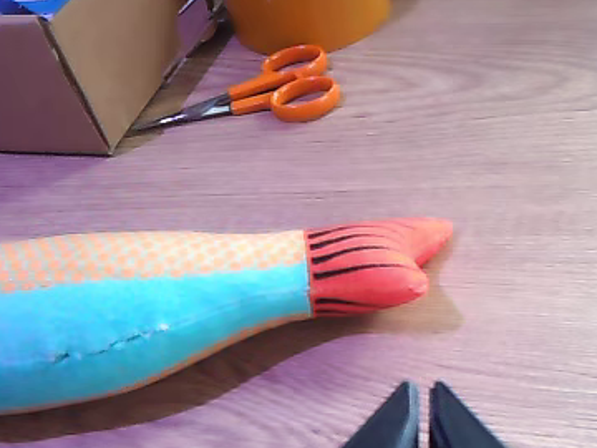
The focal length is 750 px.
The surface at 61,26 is 6.1 centimetres above the table.
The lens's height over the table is 19.9 centimetres.
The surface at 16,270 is 5.4 centimetres above the table.
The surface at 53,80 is 4.2 centimetres above the table.
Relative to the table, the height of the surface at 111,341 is 3.8 centimetres.
